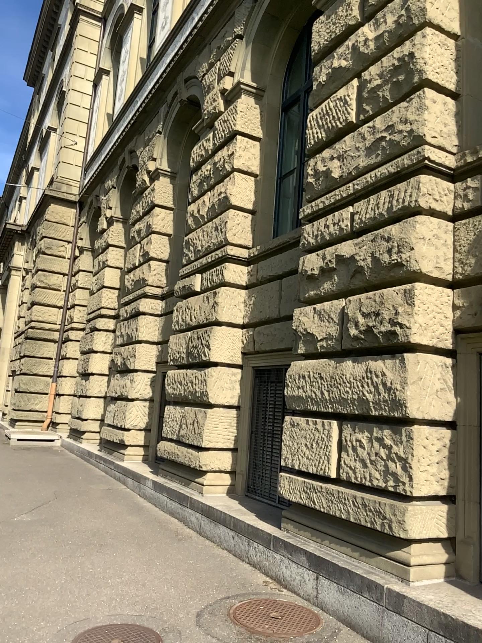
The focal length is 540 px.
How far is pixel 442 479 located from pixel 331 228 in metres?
2.29

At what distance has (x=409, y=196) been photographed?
4062mm

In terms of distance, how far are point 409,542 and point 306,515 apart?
1073 mm

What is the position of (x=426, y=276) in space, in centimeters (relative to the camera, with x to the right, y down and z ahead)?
(136, -28, 389)

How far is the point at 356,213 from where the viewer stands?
14.9ft

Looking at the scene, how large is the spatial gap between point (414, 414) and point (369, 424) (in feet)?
1.29

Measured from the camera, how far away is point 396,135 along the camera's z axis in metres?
4.30

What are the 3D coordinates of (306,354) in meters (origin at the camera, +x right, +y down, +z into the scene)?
(0.59, 0.35, 4.79)

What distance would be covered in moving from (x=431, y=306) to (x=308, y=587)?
7.71 ft

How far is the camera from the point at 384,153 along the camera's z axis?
14.4 feet

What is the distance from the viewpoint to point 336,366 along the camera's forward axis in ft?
14.3

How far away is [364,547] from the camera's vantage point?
384cm

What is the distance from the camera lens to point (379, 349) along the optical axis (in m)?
4.05

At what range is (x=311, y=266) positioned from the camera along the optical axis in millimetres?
4922

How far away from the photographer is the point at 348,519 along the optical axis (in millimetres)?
4004

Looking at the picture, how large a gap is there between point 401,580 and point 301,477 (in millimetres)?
1261

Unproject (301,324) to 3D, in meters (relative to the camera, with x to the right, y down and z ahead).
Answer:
(0.56, 0.09, 4.85)
